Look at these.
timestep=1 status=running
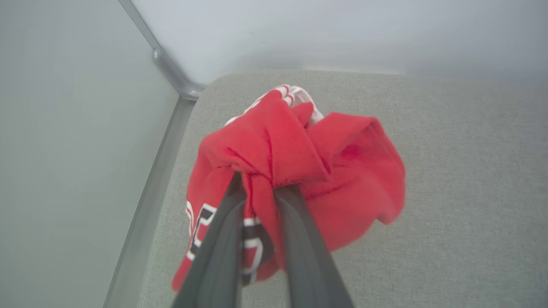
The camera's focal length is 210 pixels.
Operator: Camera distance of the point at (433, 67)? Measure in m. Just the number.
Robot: 0.475
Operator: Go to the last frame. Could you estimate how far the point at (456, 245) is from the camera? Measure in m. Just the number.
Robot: 0.228
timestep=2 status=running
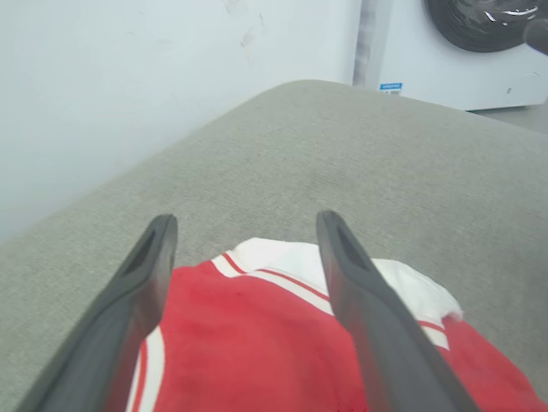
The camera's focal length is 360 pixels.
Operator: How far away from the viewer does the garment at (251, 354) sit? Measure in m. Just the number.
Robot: 0.176
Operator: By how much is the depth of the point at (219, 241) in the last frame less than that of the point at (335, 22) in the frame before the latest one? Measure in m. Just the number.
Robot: 0.130
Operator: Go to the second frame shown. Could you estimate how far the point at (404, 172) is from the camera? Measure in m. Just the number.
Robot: 0.374
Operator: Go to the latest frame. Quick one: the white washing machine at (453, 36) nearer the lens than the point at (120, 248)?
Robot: no
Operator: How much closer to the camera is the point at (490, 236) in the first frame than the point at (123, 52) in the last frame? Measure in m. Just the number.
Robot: 0.295
